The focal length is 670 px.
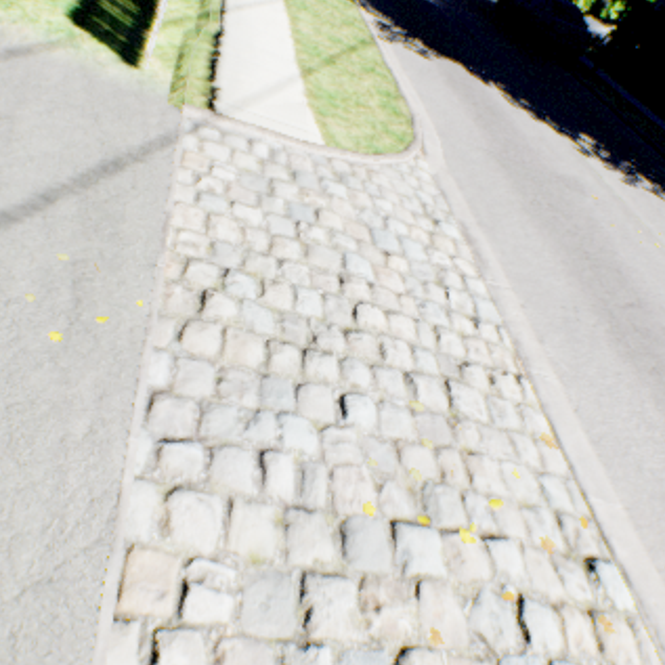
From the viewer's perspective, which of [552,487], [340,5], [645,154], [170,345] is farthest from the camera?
[645,154]

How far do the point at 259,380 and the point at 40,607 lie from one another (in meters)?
1.92

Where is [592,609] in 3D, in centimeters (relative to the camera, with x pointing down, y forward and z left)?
(165, 416, -155)

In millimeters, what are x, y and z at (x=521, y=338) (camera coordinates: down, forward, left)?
(44, 6424, -1778)

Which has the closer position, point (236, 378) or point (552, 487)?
point (236, 378)

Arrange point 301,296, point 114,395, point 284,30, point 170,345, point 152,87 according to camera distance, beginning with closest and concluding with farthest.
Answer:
point 114,395, point 170,345, point 301,296, point 152,87, point 284,30

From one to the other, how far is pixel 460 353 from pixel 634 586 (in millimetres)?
2096

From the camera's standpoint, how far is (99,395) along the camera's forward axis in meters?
3.76

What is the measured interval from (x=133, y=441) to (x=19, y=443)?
1.85 feet

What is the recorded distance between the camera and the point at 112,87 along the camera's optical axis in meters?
6.72

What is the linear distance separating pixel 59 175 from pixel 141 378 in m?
2.18

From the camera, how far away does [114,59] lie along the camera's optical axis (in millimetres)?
7240

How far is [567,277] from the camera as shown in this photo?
8.16 m

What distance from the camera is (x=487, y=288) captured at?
692 centimetres

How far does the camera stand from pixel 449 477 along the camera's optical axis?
4.43 meters

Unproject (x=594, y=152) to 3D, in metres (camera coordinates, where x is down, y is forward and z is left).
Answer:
(-3.90, 14.43, -5.60)

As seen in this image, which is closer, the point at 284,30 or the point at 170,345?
the point at 170,345

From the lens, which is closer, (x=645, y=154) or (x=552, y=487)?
(x=552, y=487)

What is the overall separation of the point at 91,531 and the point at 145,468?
0.46 meters

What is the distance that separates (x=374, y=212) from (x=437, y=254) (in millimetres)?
795

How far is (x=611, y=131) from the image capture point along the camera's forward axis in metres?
17.3

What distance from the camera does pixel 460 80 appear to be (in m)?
14.1

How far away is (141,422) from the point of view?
3728mm
